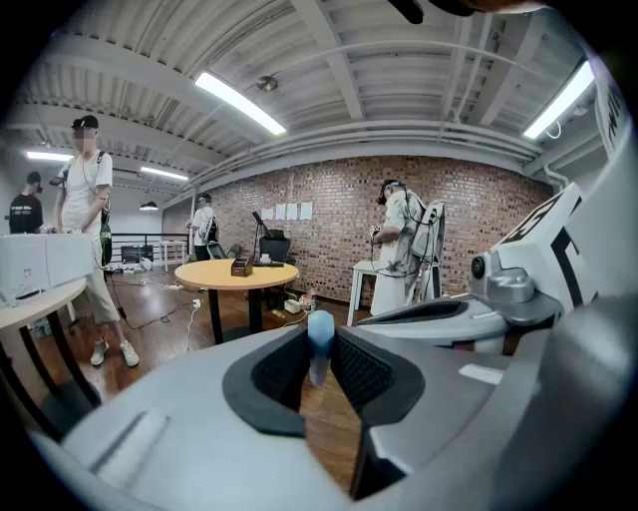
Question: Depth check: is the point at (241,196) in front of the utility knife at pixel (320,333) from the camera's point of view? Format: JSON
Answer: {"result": false}

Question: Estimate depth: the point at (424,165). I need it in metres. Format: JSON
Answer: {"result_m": 1.697}

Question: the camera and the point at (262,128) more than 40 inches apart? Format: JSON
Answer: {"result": true}

